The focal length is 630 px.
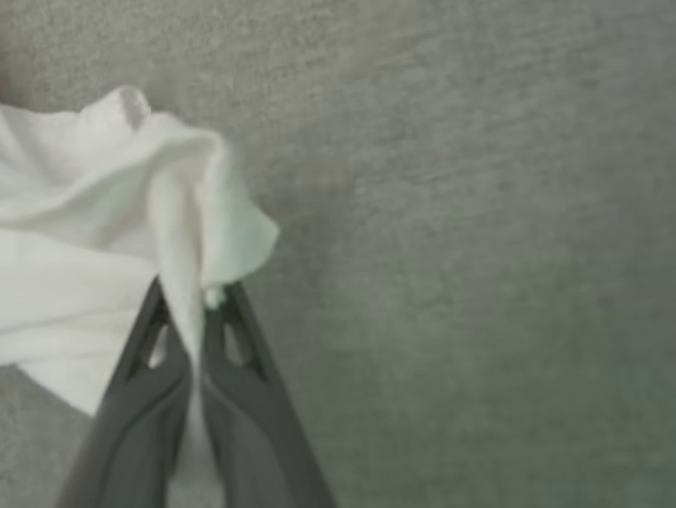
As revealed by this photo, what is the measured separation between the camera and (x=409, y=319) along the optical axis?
122mm

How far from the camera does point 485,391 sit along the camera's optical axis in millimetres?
120

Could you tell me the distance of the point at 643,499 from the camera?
11.6 centimetres

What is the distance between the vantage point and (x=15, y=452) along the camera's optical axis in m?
0.127

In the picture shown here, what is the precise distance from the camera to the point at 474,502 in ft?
0.385

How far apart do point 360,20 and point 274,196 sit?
0.130 feet

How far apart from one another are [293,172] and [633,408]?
0.073 m

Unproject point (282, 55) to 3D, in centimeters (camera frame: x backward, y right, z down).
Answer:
(-13.1, -1.2, -4.2)

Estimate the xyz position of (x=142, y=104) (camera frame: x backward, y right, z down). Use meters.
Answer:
(-0.125, -0.041, -0.032)

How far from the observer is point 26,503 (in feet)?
0.411

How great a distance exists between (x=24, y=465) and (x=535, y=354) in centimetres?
10.7

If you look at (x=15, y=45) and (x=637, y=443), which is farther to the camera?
(x=15, y=45)

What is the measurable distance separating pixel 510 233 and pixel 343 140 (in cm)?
3.5

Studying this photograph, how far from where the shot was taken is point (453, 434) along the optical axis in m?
0.119

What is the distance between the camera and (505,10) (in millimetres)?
127

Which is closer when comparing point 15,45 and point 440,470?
point 440,470

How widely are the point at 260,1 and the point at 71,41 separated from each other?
46mm

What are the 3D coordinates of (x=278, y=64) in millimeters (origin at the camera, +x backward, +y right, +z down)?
(-130, -13, -40)

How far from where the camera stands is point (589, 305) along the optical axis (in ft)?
0.394

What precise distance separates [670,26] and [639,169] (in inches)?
1.04
